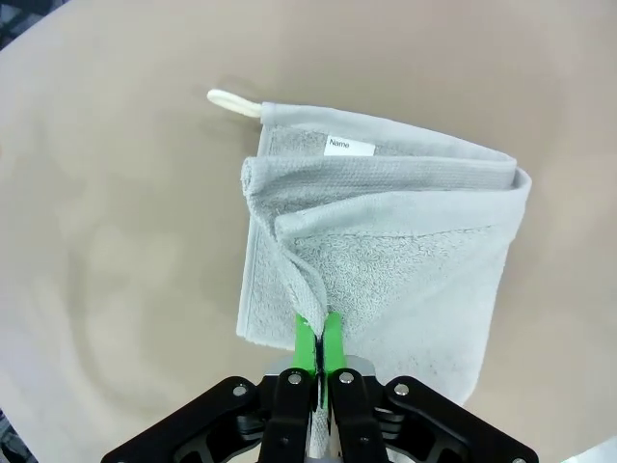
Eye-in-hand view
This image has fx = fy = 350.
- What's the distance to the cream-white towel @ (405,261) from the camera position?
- ~19.7 cm
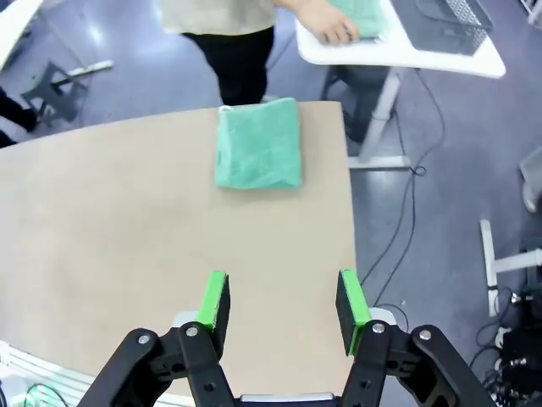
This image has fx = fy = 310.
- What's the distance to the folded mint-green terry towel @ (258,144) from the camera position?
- ~59.3 cm
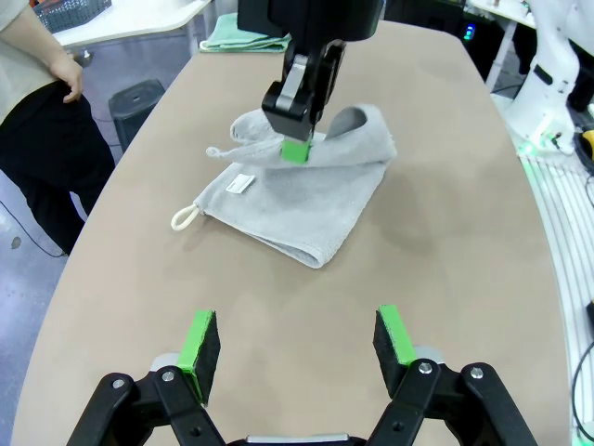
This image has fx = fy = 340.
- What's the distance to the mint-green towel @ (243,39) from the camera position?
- ~60.3 cm
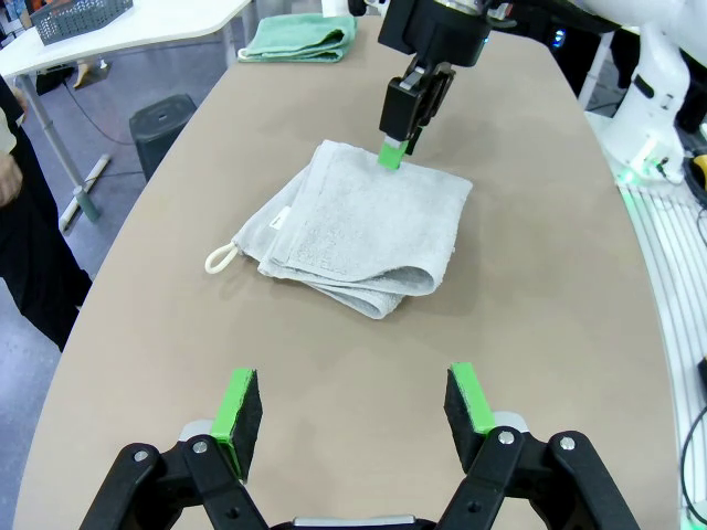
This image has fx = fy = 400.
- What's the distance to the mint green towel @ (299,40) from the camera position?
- ~62.3 cm
